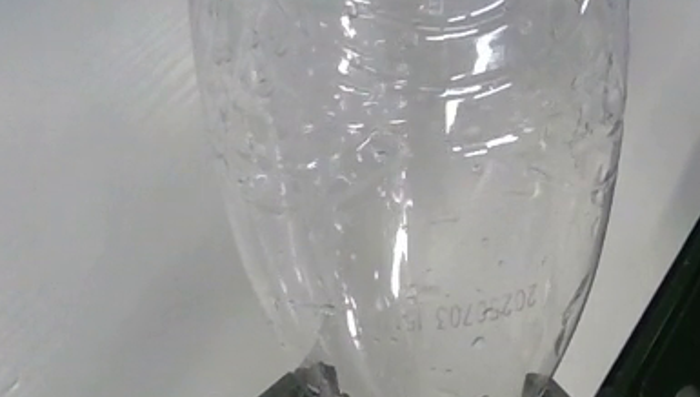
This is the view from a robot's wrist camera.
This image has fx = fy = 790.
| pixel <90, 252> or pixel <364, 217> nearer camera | pixel <364, 217> |
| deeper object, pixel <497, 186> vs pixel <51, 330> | pixel <51, 330> |
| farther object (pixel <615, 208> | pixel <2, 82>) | pixel <615, 208> |
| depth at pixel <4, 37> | 31.0 cm |
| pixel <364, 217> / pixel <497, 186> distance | 1.7 cm |
